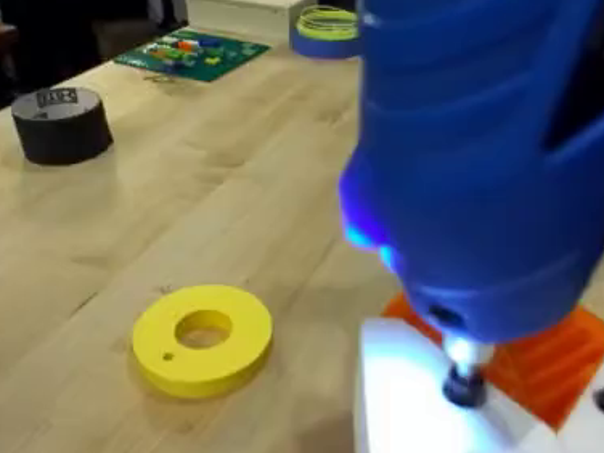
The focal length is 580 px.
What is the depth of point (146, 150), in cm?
62.0
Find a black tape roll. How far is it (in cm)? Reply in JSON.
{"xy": [58, 114], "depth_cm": 58.8}
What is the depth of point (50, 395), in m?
0.356
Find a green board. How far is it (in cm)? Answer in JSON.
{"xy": [219, 55], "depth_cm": 85.7}
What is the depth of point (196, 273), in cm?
45.4
